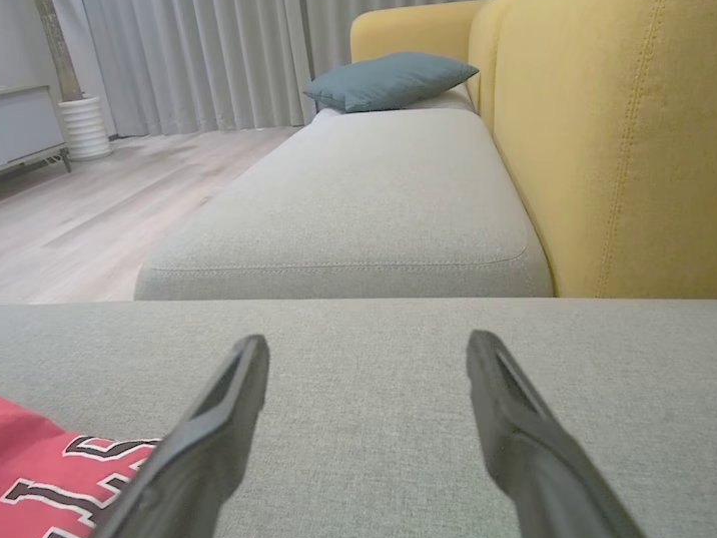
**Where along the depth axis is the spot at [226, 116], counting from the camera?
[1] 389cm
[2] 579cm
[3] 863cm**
[1]

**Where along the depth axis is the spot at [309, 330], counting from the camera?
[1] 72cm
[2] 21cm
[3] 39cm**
[3]

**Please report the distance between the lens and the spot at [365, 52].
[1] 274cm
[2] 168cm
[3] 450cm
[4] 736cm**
[1]

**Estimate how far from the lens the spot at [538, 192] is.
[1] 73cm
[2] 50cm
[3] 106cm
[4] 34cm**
[1]

